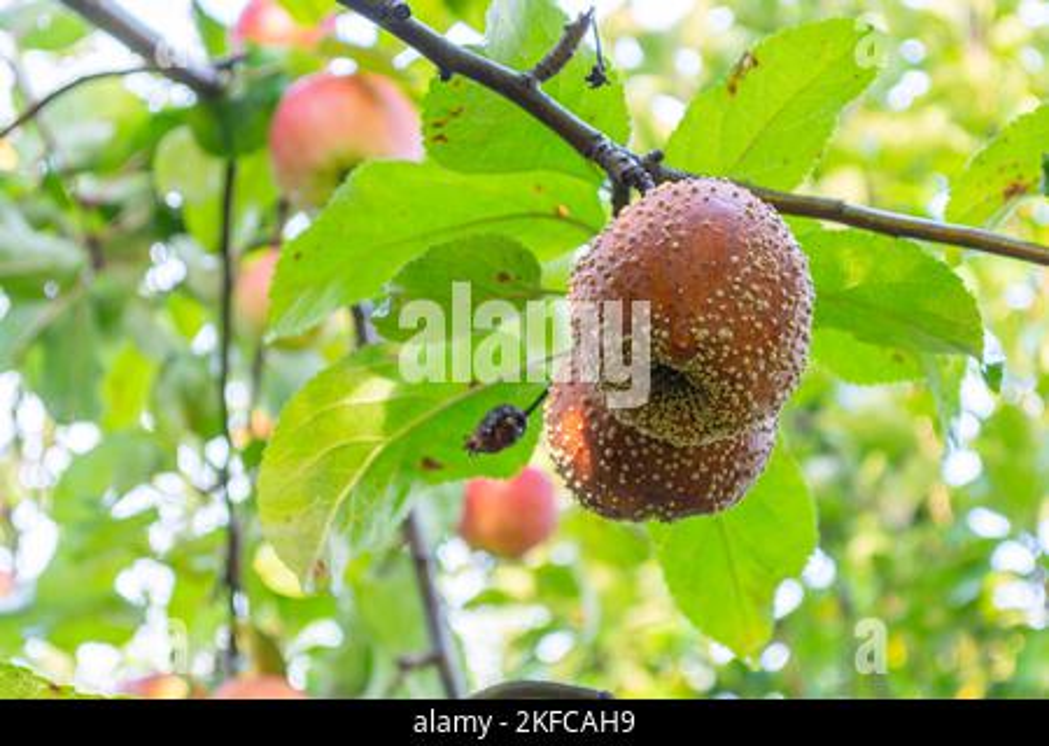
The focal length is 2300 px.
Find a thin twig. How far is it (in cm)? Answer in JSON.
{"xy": [224, 416], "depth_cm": 96.2}
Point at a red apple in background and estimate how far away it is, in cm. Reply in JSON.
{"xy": [339, 131], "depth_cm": 94.2}
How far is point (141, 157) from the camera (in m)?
1.047
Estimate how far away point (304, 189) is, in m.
0.958
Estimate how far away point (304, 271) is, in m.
0.724
